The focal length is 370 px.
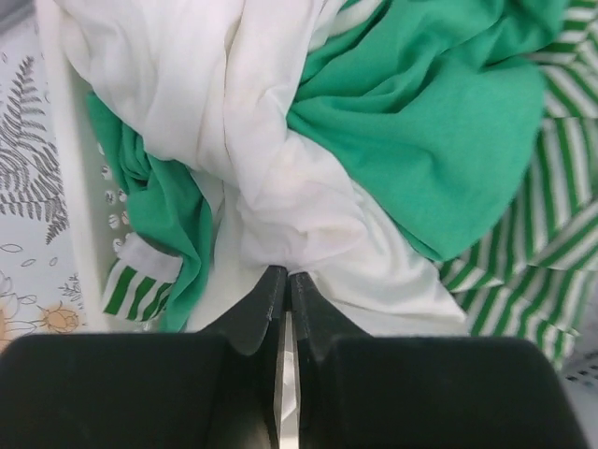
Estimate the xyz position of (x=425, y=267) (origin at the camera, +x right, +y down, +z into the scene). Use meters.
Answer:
(0.063, 0.019, 0.172)

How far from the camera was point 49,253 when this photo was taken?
0.776 feet

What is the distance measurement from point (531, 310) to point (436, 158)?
4.14 inches

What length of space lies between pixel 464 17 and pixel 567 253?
0.12 meters

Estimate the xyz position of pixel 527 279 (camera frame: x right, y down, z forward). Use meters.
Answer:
(0.127, 0.028, 0.195)

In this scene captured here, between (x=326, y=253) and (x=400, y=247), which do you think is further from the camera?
(x=400, y=247)

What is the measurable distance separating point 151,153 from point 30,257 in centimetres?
14.5

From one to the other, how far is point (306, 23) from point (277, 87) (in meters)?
0.03

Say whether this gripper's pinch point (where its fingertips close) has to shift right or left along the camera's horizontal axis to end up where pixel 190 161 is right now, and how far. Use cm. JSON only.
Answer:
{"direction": "left", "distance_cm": 4.2}

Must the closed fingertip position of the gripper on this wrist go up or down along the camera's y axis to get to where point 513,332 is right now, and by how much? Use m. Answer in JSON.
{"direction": "down", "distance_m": 0.036}

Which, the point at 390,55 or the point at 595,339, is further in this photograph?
the point at 595,339

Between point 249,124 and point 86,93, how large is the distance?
75mm

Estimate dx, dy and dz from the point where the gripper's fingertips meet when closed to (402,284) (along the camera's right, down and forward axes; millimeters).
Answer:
(50, 7, 12)

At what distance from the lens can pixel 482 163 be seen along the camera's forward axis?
0.16 meters

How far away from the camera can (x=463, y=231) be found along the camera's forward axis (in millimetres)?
173

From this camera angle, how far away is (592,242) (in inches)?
6.83

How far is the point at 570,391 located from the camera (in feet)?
0.85

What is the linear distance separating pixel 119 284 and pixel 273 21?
0.12 metres

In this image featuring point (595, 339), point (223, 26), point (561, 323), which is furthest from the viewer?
point (595, 339)

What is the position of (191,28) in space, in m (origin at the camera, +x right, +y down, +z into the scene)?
(-0.038, -0.076, 0.138)

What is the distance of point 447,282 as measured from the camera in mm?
193

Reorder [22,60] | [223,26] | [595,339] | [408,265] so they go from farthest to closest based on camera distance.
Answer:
[595,339] > [22,60] > [408,265] > [223,26]

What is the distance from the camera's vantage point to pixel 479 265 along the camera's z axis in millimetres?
192

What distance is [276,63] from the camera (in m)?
0.14

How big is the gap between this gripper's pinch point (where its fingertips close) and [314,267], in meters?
0.01

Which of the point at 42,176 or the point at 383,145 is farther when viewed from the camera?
the point at 42,176

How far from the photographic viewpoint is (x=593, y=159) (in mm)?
169
